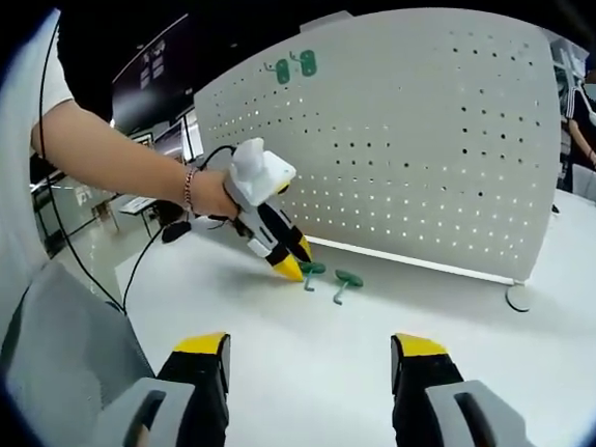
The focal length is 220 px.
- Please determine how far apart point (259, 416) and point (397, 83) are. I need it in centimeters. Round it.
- Around 39 centimeters.
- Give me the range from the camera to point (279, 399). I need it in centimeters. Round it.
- Around 16 centimeters.
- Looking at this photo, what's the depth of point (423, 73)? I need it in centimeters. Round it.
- Around 18 centimeters.
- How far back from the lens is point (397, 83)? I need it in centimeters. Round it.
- Around 21 centimeters.
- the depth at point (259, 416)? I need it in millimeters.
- Around 142 millimeters.
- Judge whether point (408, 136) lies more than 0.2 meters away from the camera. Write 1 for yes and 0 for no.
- 1
